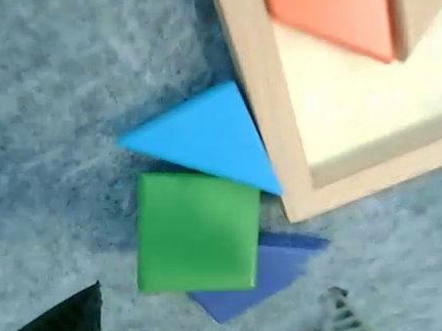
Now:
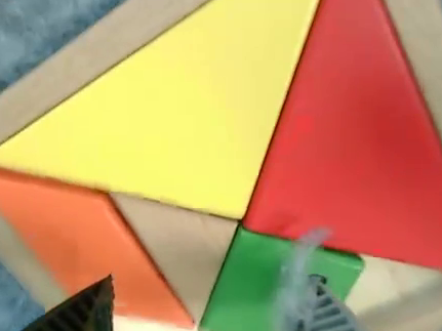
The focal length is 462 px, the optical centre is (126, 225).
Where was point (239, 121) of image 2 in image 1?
out of view
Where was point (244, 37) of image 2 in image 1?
out of view
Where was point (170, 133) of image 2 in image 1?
out of view
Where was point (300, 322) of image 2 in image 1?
on the gripper
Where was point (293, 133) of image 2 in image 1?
out of view
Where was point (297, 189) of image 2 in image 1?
out of view
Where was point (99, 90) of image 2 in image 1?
out of view
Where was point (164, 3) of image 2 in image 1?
out of view
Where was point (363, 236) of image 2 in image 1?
out of view
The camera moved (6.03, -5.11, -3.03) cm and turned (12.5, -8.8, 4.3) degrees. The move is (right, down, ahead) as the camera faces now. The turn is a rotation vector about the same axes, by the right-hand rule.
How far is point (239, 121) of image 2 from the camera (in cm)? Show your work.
Same point in image 1: out of view, so can't triangulate
Depth ≈ 11.0 cm
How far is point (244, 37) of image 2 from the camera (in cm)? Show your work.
Same point in image 1: out of view, so can't triangulate
Depth ≈ 10.2 cm
